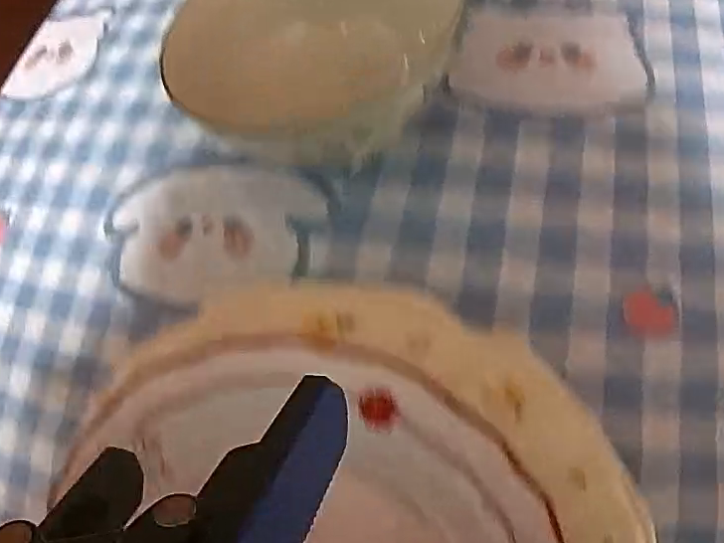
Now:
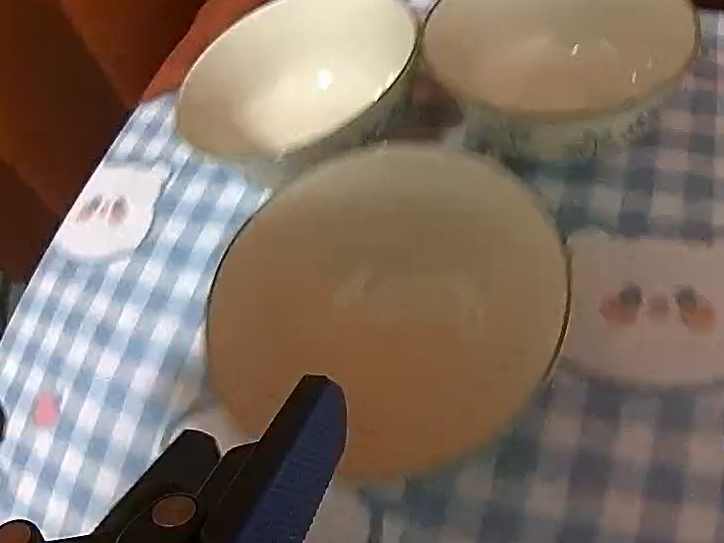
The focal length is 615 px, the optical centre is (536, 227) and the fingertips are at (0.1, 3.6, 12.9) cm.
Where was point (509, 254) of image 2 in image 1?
out of view
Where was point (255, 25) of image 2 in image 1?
out of view
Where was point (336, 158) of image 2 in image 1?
out of view
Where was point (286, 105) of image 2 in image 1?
out of view
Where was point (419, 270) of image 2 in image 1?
[343, 16]
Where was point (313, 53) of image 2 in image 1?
out of view
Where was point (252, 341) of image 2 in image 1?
[203, 71]
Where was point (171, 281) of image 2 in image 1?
[116, 92]
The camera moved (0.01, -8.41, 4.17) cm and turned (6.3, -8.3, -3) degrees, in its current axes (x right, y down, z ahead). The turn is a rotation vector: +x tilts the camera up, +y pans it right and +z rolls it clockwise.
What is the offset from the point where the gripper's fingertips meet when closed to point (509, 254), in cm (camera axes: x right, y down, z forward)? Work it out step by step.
In image 1: out of view, so can't triangulate
Estimated depth ≈ 20.9 cm
Right of the camera = (x - centre x) · depth / focal length = (509 - 536) · 20.9 / 615 = -0.9 cm
Down from the camera = (y - centre y) · depth / focal length = (254 - 227) · 20.9 / 615 = 0.9 cm
Offset = (right, down, depth) - fingertips = (-0.9, 0.9, 20.9) - (0.1, 3.6, 12.9) = (-1.0, -2.7, 8.0) cm
Between the fingers? no
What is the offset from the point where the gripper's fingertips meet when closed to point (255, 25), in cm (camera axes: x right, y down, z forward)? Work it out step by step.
In image 1: out of view, so can't triangulate
Estimated depth ≈ 29.3 cm
Right of the camera ≈ -15.1 cm
Down from the camera ≈ -10.9 cm
Offset = (right, down, depth) - fingertips = (-15.1, -10.9, 29.3) - (0.1, 3.6, 12.9) = (-15.2, -14.5, 16.4) cm
Between the fingers? no
